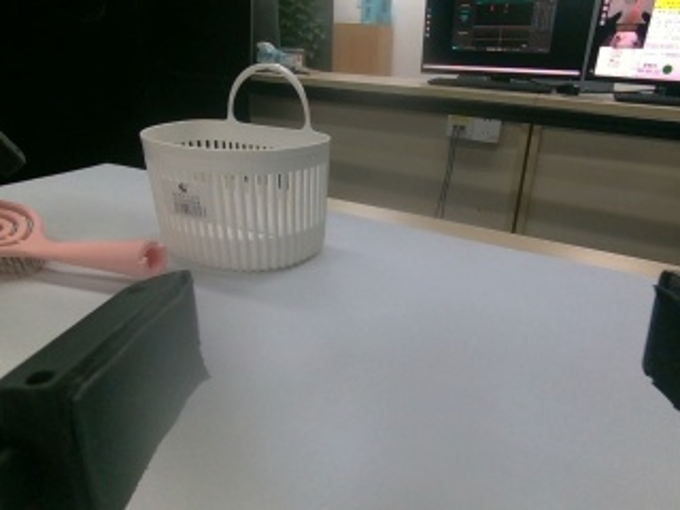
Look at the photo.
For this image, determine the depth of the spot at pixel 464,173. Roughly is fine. about 153 cm
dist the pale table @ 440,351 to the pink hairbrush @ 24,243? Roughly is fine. about 32 cm
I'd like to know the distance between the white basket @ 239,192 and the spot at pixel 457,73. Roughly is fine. about 168 cm
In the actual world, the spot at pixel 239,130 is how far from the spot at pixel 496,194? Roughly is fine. about 123 cm
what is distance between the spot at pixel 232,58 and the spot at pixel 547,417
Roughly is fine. about 143 cm
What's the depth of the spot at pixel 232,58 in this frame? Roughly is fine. about 141 cm
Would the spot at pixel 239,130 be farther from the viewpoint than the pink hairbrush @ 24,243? yes
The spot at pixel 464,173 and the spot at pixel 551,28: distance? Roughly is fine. about 62 cm
